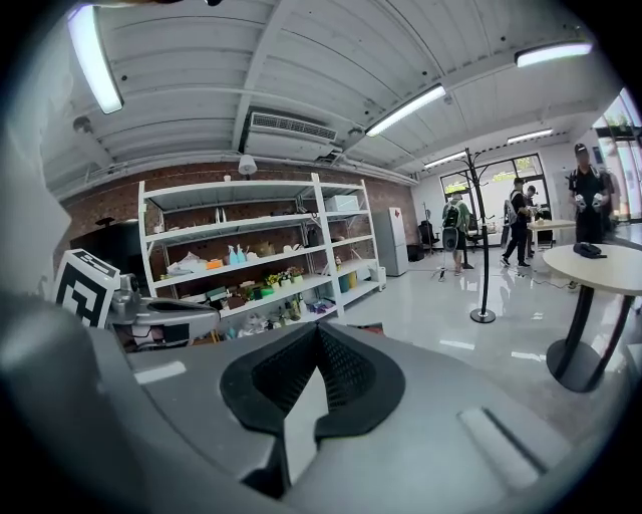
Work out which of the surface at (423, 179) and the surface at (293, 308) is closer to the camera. It looks like the surface at (293, 308) is nearer.
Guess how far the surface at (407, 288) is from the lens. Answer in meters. Looks like 2.26 m.
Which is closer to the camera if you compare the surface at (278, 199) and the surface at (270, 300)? The surface at (270, 300) is closer to the camera.
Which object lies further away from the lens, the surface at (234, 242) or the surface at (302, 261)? The more distant is the surface at (302, 261).
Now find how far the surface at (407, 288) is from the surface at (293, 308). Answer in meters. Looks like 1.84 m.
